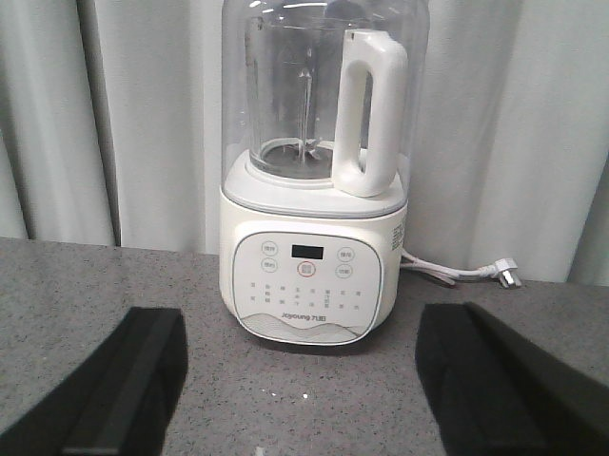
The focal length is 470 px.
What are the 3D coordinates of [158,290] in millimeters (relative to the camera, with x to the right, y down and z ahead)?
(-185, 100, 598)

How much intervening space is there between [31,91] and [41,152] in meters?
0.086

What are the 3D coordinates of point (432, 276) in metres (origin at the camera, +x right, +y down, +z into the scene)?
(0.175, 0.089, 0.642)

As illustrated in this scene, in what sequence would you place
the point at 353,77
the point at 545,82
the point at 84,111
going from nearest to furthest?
1. the point at 353,77
2. the point at 545,82
3. the point at 84,111

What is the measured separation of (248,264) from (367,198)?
5.24 inches

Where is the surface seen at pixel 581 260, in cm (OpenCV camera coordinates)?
(38.3, 6.8, 65.3)

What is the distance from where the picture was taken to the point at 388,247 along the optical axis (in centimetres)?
45.9

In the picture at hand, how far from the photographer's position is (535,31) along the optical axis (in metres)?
0.547

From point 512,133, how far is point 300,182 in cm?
29.9

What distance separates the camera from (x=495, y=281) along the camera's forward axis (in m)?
0.641

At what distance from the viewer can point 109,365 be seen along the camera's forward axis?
8.6 cm

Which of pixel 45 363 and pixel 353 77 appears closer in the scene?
pixel 353 77

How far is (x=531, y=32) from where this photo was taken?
54.8 cm

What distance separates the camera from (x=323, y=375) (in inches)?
18.88

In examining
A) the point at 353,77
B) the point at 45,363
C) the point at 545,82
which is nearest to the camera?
the point at 353,77

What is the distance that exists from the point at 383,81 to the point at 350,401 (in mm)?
300

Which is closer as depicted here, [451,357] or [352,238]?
[451,357]

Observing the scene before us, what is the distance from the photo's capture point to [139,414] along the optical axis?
75mm

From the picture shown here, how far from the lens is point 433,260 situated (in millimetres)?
656

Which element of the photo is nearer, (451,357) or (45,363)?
(451,357)

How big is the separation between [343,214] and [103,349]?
35.8 centimetres

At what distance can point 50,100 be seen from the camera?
0.591m

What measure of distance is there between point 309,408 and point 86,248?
417 millimetres
